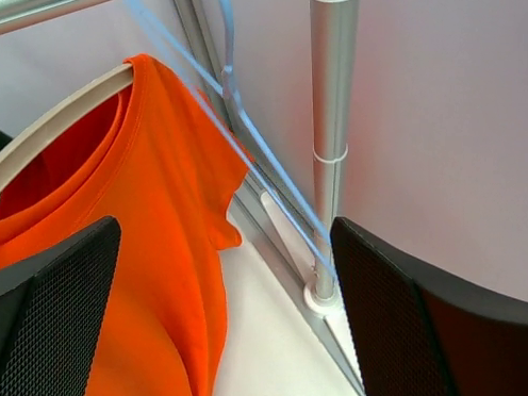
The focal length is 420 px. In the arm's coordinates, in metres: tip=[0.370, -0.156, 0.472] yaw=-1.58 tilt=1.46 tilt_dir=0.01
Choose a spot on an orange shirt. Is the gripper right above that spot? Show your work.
Orange shirt: pixel (145, 160)
Where the gripper would land: (303, 377)
Offset right in the image ≈ -0.099 m
Offset up in the image ≈ 0.132 m
Image right, in the arm's axes = (cos(yaw), sin(yaw)) = (cos(-1.58), sin(-1.58)) = (-0.009, -1.000)
Image up, in the arm's axes = (-sin(yaw), cos(yaw)) = (1.000, -0.009)
Move = offset right × image right + offset up × image up = -0.099 × (-0.009, -1.000) + 0.132 × (1.000, -0.009) = (0.133, 0.098) m
Goal = tip + move = (0.370, -0.156) + (0.133, 0.098) = (0.503, -0.058) m
Distance to move = √(0.133² + 0.098²) = 0.165 m
Lined up (within 0.02 m)? 0.165 ≥ 0.02, so no
